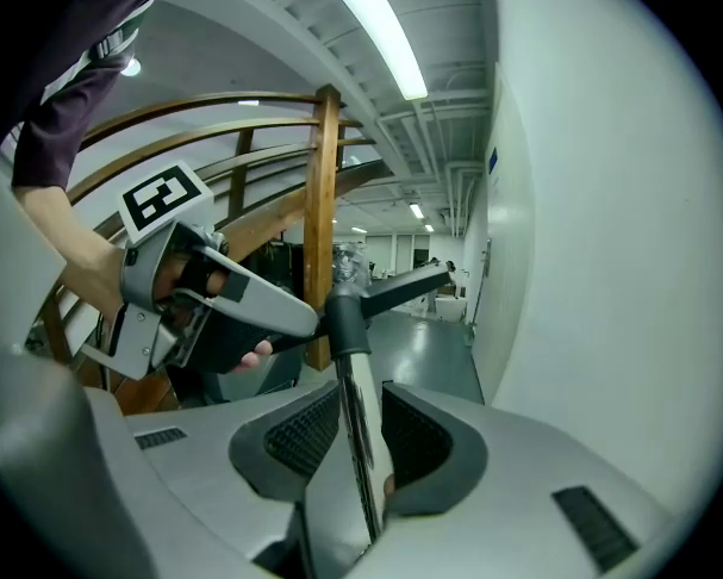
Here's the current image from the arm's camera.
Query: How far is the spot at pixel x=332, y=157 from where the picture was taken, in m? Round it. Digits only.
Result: 1.20
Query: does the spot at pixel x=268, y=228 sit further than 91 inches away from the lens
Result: no
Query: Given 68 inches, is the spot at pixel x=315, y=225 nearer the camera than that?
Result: yes
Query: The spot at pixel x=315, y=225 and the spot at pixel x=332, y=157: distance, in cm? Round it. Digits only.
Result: 59
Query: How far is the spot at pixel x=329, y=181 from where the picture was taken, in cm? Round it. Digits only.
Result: 122
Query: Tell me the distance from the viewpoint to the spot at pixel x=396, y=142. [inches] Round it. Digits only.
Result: 82
